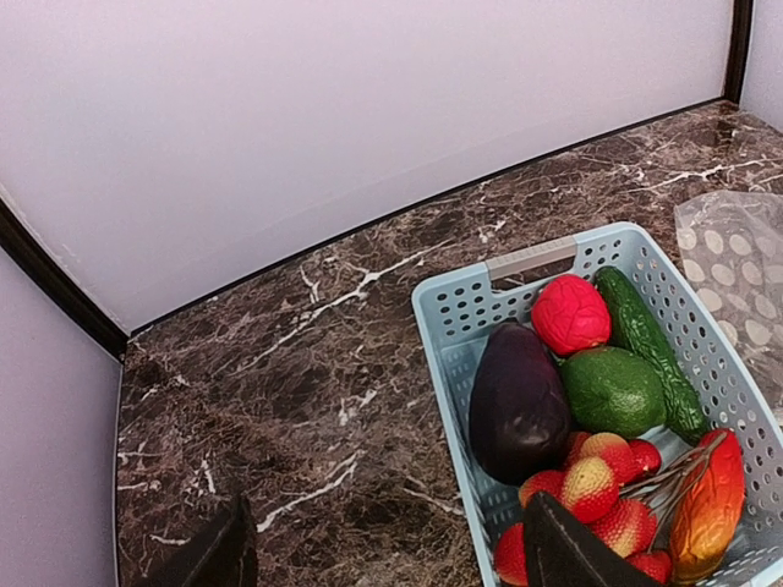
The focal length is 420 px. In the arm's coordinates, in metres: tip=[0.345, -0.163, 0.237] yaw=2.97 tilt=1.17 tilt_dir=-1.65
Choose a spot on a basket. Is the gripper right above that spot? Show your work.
Basket: at (458, 306)
Spot straight below the gripper: (459, 575)
Error right in the image: about 0.022 m
Error up in the image: about 0.205 m
Image right, in the arm's axes = (cos(yaw), sin(yaw)) = (cos(2.97), sin(2.97)) = (-0.985, 0.171)
Image up, in the arm's axes = (-sin(yaw), cos(yaw)) = (-0.171, -0.985)
Move = error right * image right + error up * image up = 0.022 * (-0.985, 0.171) + 0.205 * (-0.171, -0.985) = (-0.057, -0.198) m
Target = tip + move = (0.345, -0.163) + (-0.057, -0.198) = (0.288, -0.361) m
Length of the move = sqrt((-0.057)^2 + (-0.198)^2) = 0.206 m
Lined up (within 0.02 m)? 0.206 >= 0.02, so no
